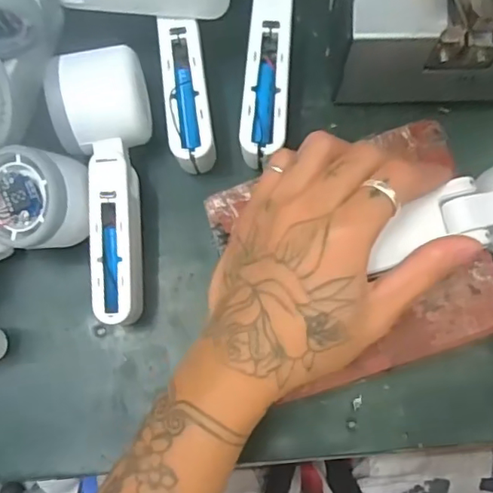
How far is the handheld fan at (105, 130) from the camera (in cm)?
34.0
